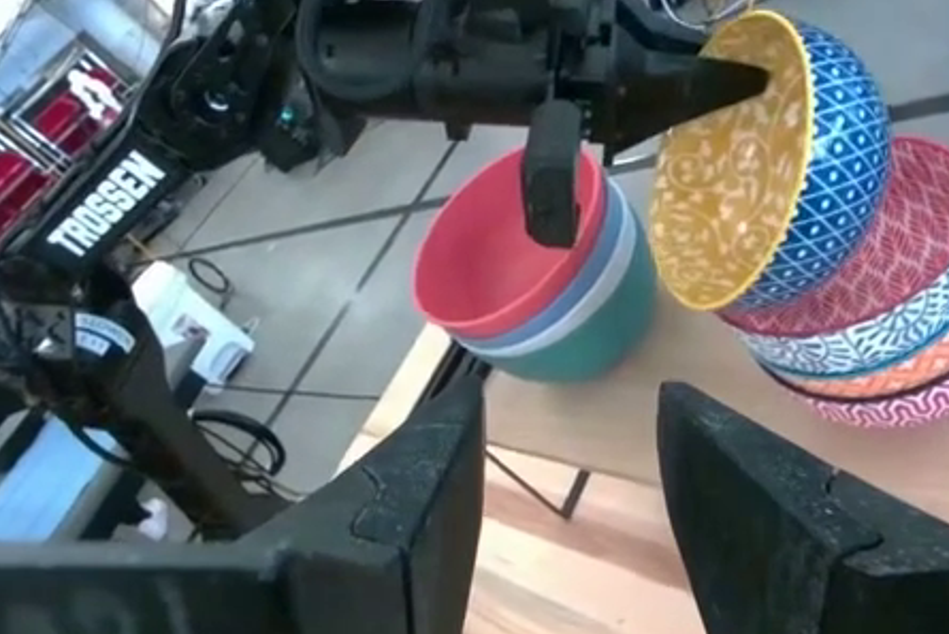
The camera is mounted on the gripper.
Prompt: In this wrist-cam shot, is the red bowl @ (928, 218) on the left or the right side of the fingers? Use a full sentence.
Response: For alignment with the red bowl @ (928, 218), the direction of travel is right.

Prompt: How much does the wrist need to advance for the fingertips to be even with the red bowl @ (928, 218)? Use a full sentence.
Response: Looking down the gripper's axis, the fingertips are behind the red bowl @ (928, 218) by 178 mm.

